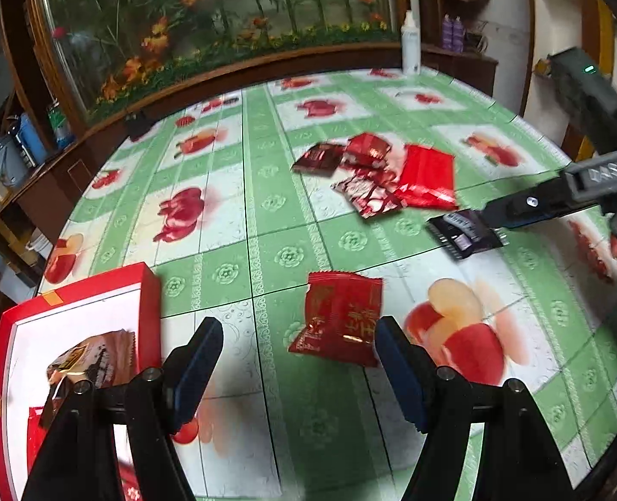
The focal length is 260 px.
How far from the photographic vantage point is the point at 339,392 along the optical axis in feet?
0.445

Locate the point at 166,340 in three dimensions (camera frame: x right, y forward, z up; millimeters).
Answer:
(-105, 167, -67)

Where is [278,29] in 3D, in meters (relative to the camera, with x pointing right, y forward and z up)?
(-0.130, 0.922, 1.050)

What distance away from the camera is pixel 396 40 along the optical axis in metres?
1.025

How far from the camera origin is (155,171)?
0.340 meters

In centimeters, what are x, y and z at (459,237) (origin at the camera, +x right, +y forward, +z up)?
(11.8, 18.2, 1.0)

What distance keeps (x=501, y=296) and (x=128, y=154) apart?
62.2cm

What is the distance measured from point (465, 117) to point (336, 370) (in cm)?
42.2

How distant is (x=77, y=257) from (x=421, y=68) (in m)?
0.810

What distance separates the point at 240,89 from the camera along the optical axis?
539mm

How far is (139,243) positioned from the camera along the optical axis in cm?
24.0

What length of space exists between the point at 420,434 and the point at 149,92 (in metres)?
1.434

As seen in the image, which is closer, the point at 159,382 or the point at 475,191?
the point at 159,382

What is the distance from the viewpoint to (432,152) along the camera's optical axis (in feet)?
0.833

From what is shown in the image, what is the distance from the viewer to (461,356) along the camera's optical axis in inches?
5.34

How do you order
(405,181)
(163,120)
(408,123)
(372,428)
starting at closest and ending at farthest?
(372,428), (405,181), (408,123), (163,120)

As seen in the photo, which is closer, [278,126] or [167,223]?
[167,223]

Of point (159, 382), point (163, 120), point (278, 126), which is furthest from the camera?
point (163, 120)

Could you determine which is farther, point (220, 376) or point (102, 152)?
point (102, 152)

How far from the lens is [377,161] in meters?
0.240

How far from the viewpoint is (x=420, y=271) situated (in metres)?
0.180

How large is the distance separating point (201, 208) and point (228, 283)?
0.355 feet
